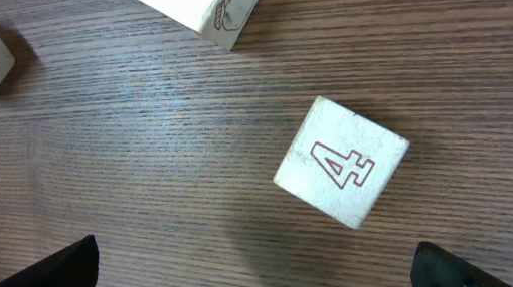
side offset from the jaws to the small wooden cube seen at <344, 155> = right 26 mm
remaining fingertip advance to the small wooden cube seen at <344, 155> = 13 mm
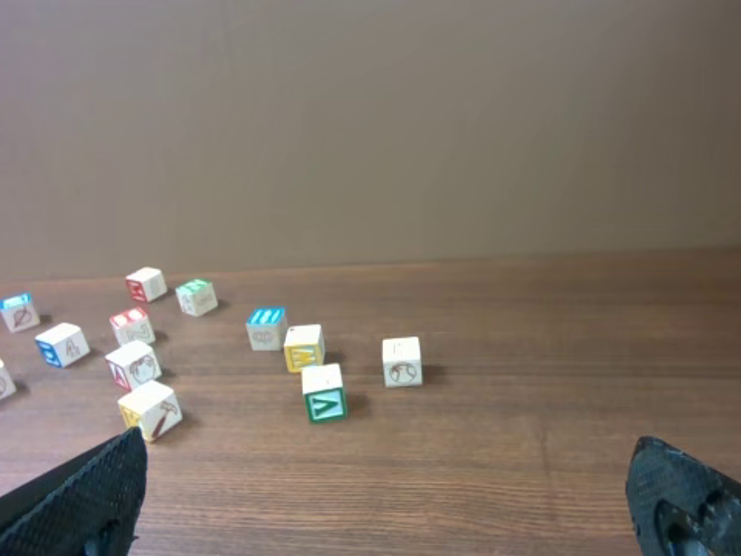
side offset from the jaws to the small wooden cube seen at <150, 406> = left 176 mm
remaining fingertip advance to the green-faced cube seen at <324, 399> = 228 mm
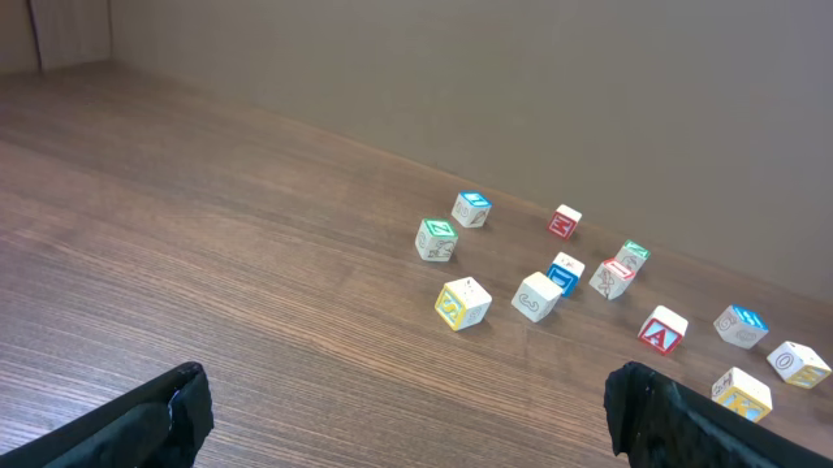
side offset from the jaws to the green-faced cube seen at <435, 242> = right 17 mm
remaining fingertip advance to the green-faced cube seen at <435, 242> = 290 mm
